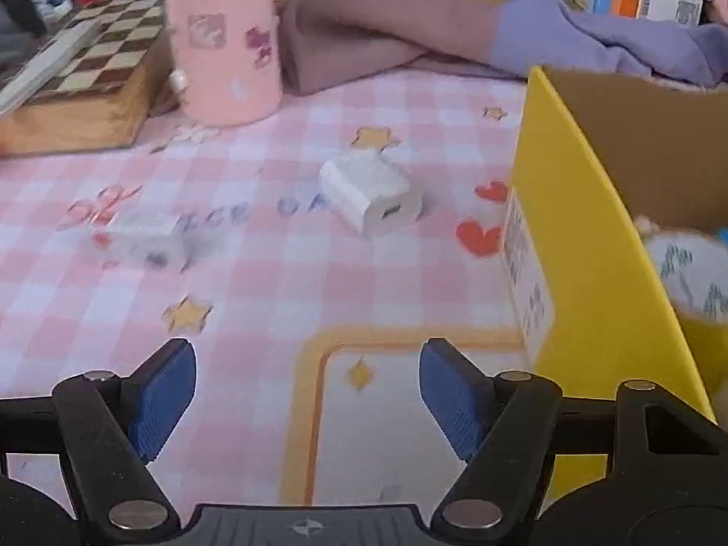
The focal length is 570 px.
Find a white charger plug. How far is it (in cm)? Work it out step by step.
Location: (375, 193)
Endpoints: (334, 155), (404, 225)
Size in the image = √((404 - 334)² + (225 - 155)²) = 99 px
Physical size ≈ 6.0 cm
Distance from the camera = focal length × physical size / size in the image = 570 × 6.0 / 99 = 34.5 cm
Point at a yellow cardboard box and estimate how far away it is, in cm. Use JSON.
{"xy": [582, 256], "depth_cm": 18.9}
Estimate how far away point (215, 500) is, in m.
0.213
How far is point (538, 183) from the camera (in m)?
0.244
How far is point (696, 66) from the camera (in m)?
0.474
